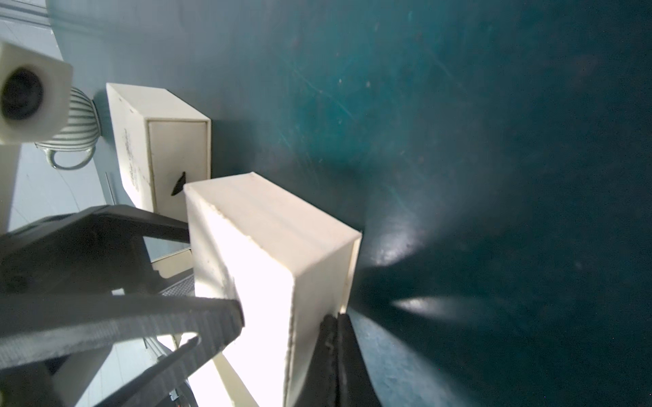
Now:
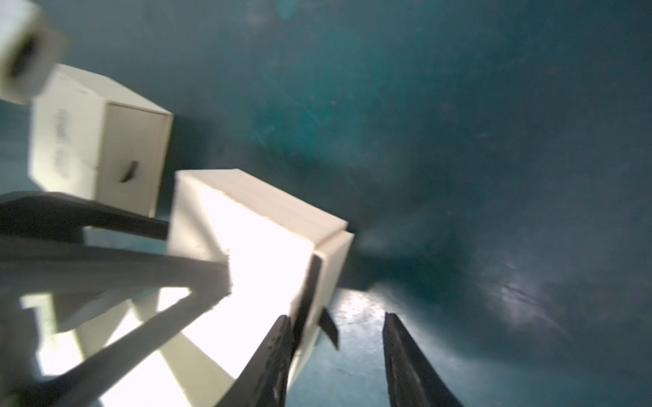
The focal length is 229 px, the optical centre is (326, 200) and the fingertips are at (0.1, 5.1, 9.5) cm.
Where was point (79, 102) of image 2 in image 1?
[131, 122]
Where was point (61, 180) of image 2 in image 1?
[136, 192]
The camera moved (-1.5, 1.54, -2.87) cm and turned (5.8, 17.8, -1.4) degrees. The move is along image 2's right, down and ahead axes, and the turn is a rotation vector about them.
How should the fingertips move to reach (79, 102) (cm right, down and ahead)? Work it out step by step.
Match in image 1: (131, 122)
Lens distortion: small
Corrected for the turn = (131, 122) rotated by (-5.8, -17.8, 1.4) degrees = (-27, 112)
Parallax in x = -27 - 79 = -106 px
Pixels from centre = -27 - 326 = -353 px
Depth = (focal length * move right - pixels from centre * move ahead) / parallax = (229 * (-1.5) - (-353) * (-2.87)) / (-106) = (-343.5 - 1013.11) / (-106) = -1356.61 / (-106) = 12.8 cm
Right of the camera ~ -13.9 cm
Down from the camera ~ -5.1 cm
From the fingertips = (right, down, depth) - fingertips = (-13.9, -5.1, 12.8) - (0.1, 5.1, 9.5) = (-14.0, -10.2, 3.3) cm
Would closing now pinch that exact spot? no
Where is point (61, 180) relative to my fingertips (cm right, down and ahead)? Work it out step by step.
Match in image 1: (136, 192)
Lens distortion: small
Corrected for the turn = (136, 192) rotated by (-5.8, -17.8, 1.4) degrees = (-33, 209)
Parallax in x = -33 - 61 = -94 px
Pixels from centre = -33 - 326 = -359 px
Depth = (focal length * move right - pixels from centre * move ahead) / parallax = (229 * (-1.5) - (-359) * (-2.87)) / (-94) = (-343.5 - 1030.33) / (-94) = -1373.83 / (-94) = 14.6 cm
Right of the camera = (x - centre x) * depth / focal length = (61 - 326) * 14.6 / 229 = -16.9 cm
Down from the camera = (y - centre y) * depth / focal length = (180 - 200) * 14.6 / 229 = -1.3 cm
From the fingertips = (right, down, depth) - fingertips = (-16.9, -1.3, 14.6) - (0.1, 5.1, 9.5) = (-17.0, -6.4, 5.1) cm
Would closing now pinch that exact spot? no
